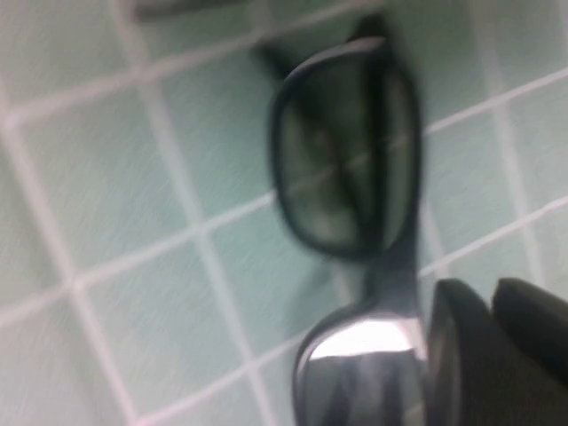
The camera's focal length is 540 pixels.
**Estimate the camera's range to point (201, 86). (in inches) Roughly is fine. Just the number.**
7

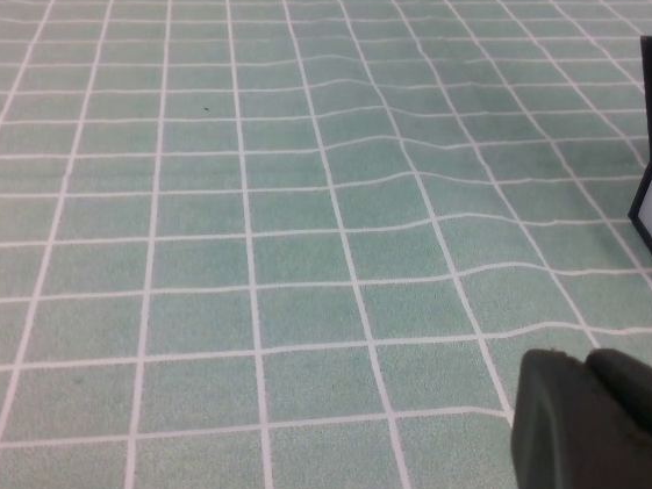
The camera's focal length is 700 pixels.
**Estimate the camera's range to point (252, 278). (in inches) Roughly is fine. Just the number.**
13

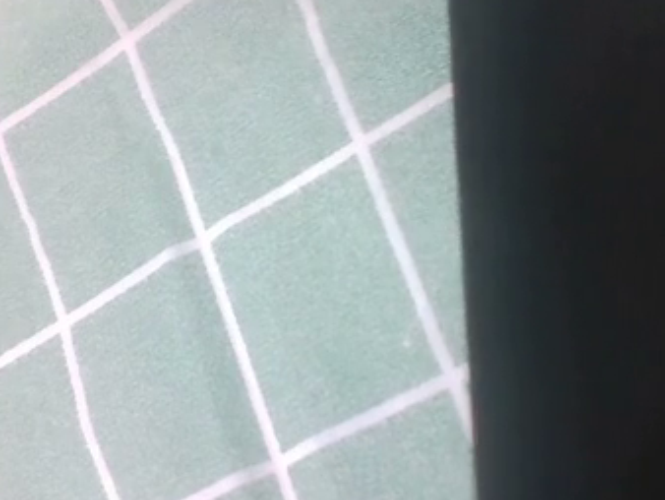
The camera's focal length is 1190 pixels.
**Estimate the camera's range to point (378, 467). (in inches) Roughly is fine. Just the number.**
8

